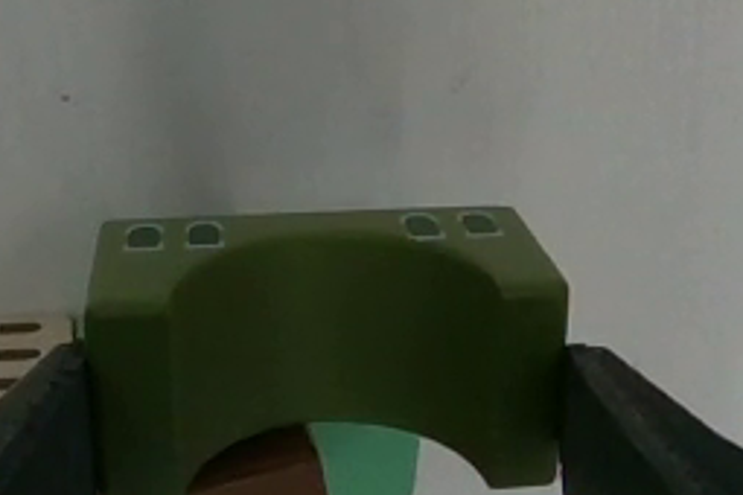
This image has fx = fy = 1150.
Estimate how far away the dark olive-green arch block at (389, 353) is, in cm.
14.1
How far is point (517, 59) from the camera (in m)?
0.207
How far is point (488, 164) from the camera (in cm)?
21.6
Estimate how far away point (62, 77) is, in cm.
19.0
